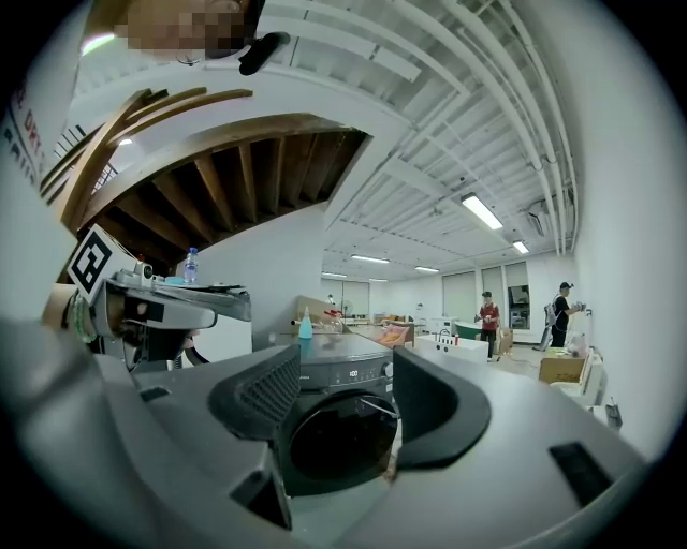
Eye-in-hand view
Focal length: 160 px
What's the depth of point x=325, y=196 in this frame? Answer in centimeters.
222 cm

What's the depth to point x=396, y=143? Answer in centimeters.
115 cm

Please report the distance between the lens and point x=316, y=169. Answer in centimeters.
155 cm

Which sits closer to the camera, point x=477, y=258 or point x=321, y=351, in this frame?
point x=321, y=351

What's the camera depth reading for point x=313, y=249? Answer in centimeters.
225 cm

